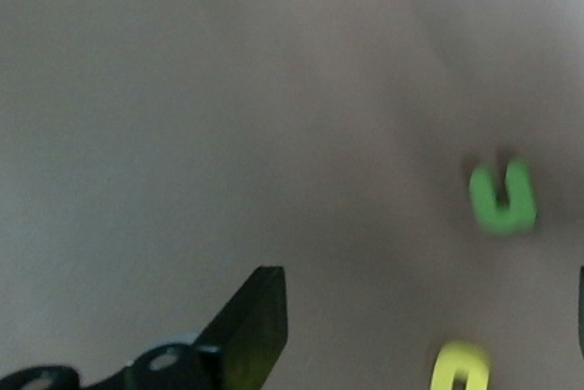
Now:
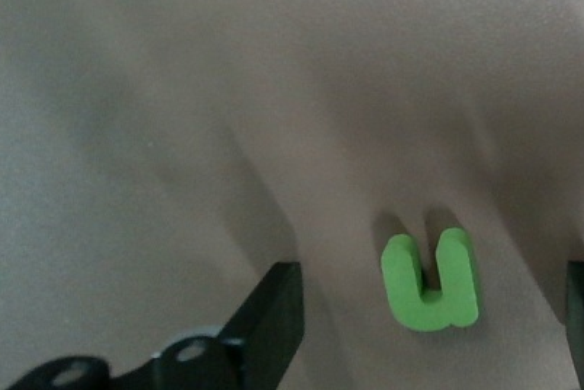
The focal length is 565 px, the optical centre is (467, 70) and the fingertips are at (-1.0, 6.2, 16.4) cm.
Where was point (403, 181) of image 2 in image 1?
[481, 131]
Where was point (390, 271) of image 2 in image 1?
[474, 193]
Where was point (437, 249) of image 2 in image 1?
[506, 174]
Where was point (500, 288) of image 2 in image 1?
[549, 203]
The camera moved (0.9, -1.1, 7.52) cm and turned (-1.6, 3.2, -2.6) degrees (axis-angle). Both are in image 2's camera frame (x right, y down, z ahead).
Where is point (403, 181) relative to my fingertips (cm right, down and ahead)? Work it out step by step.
In image 1: (481, 131)
Lens distortion: small
Without the rotation = (481, 131) rotated by (1.6, -3.2, 2.6) degrees = (447, 115)
Disparity in y = 115 - 181 = -66 px
Pixels from centre = 115 - 70 = 45 px
Depth = (focal length * move down - pixels from centre * move ahead) / disparity = (565 * (-1.1) - 45 * 7.52) / (-66) = (-621.5 - 338.4) / (-66) = -959.9 / (-66) = 14.5 cm
Right of the camera = (x - centre x) * depth / focal length = (403 - 467) * 14.5 / 565 = -1.6 cm
Down from the camera = (y - centre y) * depth / focal length = (181 - 70) * 14.5 / 565 = 2.8 cm
From the fingertips = (right, down, depth) - fingertips = (-1.6, 2.8, 14.5) - (-1.0, 6.2, 16.4) = (-0.6, -3.4, -1.9) cm
Between the fingers? no
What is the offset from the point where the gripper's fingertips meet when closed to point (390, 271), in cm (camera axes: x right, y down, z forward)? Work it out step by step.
In image 1: (474, 193)
Lens distortion: small
Without the rotation = (474, 193) rotated by (1.6, -3.2, 2.6) degrees = (437, 176)
Disparity in y = 176 - 271 = -95 px
Pixels from centre = 176 - 70 = 106 px
Depth = (focal length * move down - pixels from centre * move ahead) / disparity = (565 * (-1.1) - 106 * 7.52) / (-95) = (-621.5 - 797.12) / (-95) = -1418.62 / (-95) = 14.9 cm
Right of the camera = (x - centre x) * depth / focal length = (390 - 467) * 14.9 / 565 = -2.0 cm
Down from the camera = (y - centre y) * depth / focal length = (271 - 70) * 14.9 / 565 = 5.3 cm
From the fingertips = (right, down, depth) - fingertips = (-2.0, 5.3, 14.9) - (-1.0, 6.2, 16.4) = (-1.0, -0.9, -1.5) cm
Between the fingers? maybe
